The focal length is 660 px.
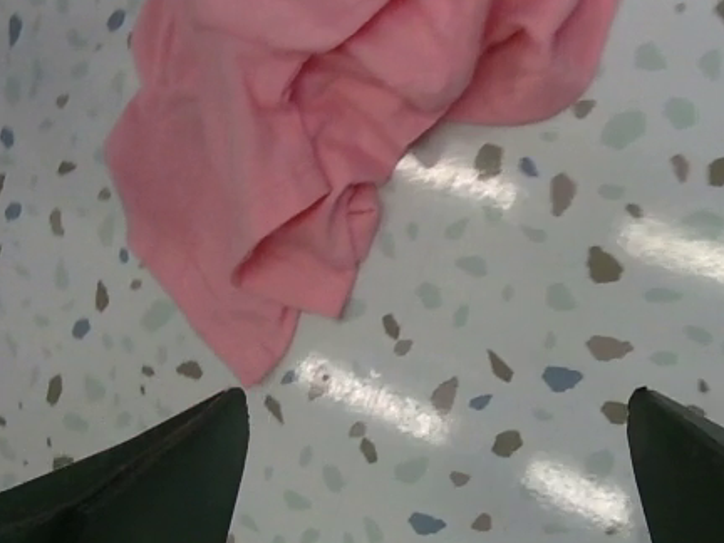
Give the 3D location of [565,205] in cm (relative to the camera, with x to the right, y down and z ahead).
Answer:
(9.8, -3.2, 31.2)

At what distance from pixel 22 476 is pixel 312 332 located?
237mm

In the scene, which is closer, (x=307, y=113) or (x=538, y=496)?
(x=538, y=496)

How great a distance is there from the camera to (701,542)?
0.098 meters

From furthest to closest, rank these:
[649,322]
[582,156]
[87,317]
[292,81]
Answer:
[87,317], [292,81], [582,156], [649,322]

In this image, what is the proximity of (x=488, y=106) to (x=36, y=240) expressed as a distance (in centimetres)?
31.3

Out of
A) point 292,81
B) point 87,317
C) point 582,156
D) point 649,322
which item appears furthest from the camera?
point 87,317

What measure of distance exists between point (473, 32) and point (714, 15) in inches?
4.39

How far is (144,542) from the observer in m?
0.100

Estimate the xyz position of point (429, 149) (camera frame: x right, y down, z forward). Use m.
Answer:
(0.036, -0.062, 0.346)

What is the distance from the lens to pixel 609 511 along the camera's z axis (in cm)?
28.8

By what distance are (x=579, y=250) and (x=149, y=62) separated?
288mm

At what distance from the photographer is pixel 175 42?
426 mm

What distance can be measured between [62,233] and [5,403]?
0.399ft

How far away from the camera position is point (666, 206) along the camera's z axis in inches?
11.47

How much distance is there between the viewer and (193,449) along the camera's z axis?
119mm

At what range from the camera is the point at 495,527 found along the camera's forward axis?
1.020 ft

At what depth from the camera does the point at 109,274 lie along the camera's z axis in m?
0.433

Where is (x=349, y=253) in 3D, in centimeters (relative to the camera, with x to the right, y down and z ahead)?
(-0.6, -0.9, 35.2)

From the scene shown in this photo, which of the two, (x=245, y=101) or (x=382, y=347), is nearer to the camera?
(x=245, y=101)

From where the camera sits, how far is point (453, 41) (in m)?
0.297

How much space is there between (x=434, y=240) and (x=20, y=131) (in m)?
0.308
